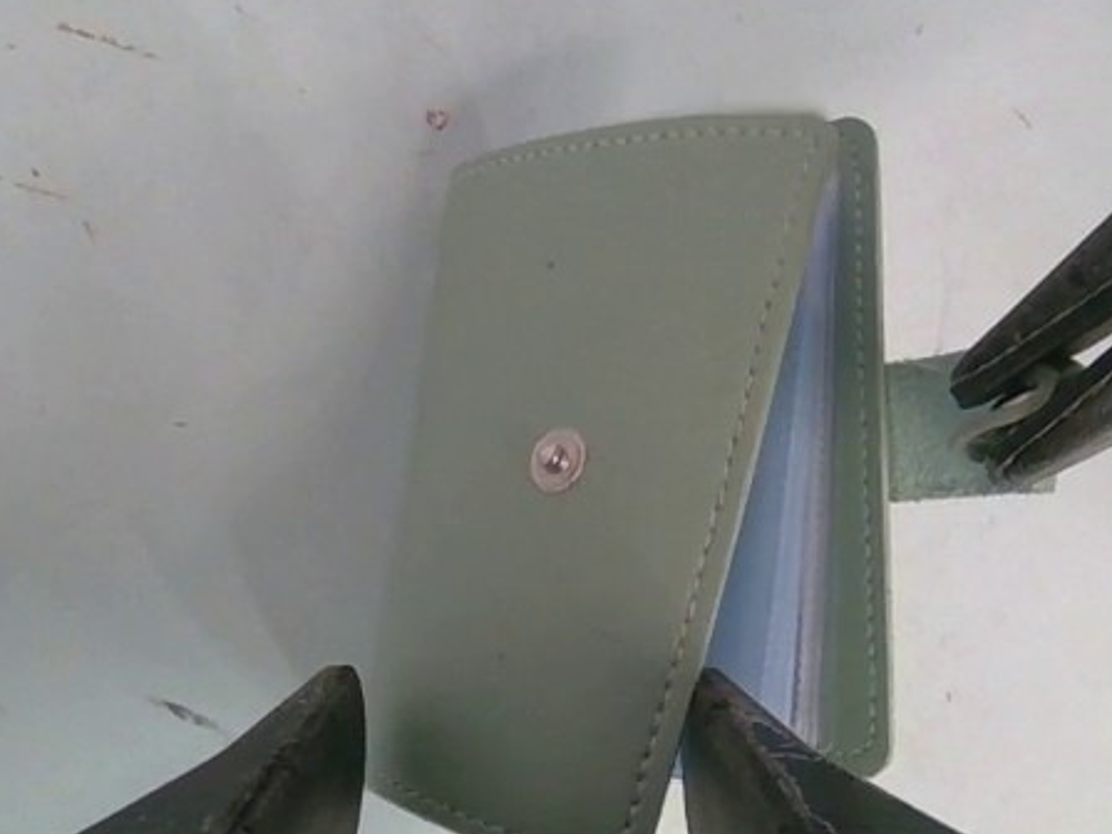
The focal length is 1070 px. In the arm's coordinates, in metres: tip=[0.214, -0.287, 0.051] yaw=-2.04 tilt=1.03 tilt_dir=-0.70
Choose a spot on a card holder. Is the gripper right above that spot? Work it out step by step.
Card holder: at (604, 490)
Going straight down, the gripper lands at: (520, 694)
Error right in the picture ≈ 0.006 m
Error up in the picture ≈ 0.026 m
Picture right, in the arm's axes = (cos(yaw), sin(yaw)) = (cos(-2.04), sin(-2.04)) = (-0.452, -0.892)
Picture up, in the arm's axes = (-sin(yaw), cos(yaw)) = (0.892, -0.452)
Move = error right × picture right + error up × picture up = 0.006 × (-0.452, -0.892) + 0.026 × (0.892, -0.452) = (0.020, -0.017) m
Target = tip + move = (0.214, -0.287) + (0.020, -0.017) = (0.234, -0.304) m
Distance to move = √(0.020² + (-0.017)²) = 0.026 m
Lined up (within 0.02 m)? 0.026 ≥ 0.02, so no
